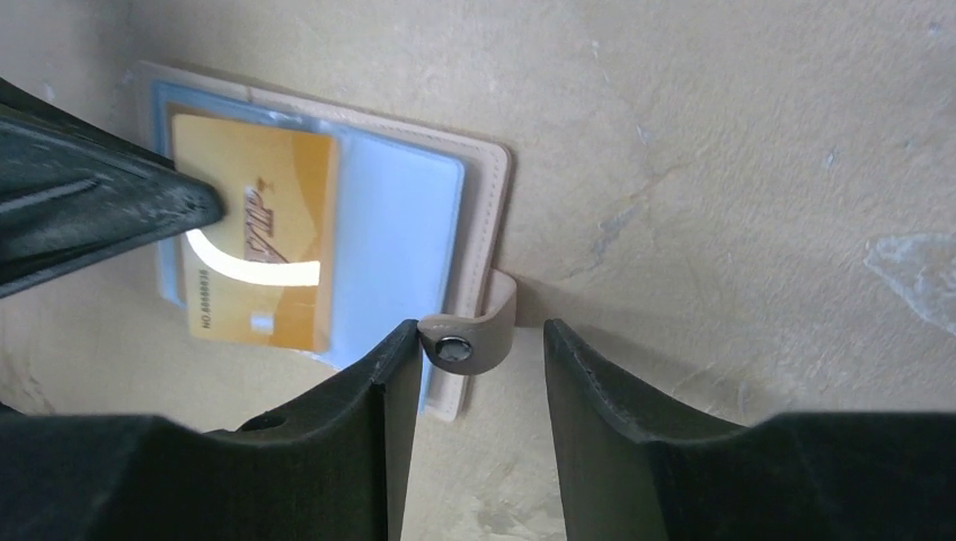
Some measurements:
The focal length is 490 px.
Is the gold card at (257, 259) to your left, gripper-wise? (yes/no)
Yes

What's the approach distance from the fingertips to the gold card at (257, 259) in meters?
0.039 m

